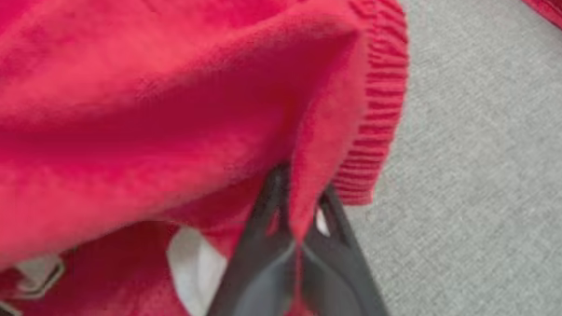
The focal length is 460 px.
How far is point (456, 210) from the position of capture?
0.549 ft

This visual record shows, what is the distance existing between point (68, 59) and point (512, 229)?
0.524 ft

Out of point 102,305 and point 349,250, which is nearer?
point 349,250

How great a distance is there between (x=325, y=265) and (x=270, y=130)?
1.13 inches

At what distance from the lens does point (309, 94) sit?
0.087m

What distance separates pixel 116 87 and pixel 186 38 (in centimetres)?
1.4

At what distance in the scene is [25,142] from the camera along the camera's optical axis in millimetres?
73

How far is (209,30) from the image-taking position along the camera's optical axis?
0.246 ft

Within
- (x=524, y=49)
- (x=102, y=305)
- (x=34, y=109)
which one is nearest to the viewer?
(x=34, y=109)

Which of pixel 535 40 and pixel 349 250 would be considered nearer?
pixel 349 250

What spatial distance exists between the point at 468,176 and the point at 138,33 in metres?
0.146

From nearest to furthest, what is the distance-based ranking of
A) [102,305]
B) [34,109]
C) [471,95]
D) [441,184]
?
[34,109] → [102,305] → [441,184] → [471,95]

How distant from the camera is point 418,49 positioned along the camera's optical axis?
0.220 metres

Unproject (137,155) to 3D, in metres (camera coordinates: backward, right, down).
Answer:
(-0.080, -0.025, -0.001)

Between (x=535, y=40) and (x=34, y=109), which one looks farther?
(x=535, y=40)

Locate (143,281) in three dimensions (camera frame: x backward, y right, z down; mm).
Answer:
(-118, -35, 32)

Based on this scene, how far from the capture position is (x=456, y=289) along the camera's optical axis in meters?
0.149

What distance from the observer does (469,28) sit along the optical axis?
0.242 meters

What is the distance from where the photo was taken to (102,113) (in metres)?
0.072

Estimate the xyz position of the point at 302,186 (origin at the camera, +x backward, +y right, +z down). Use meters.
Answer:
(-0.085, 0.004, 0.005)

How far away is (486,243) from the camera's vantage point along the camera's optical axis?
6.39 inches

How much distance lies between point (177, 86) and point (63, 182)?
0.083ft

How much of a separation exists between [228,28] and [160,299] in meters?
0.074
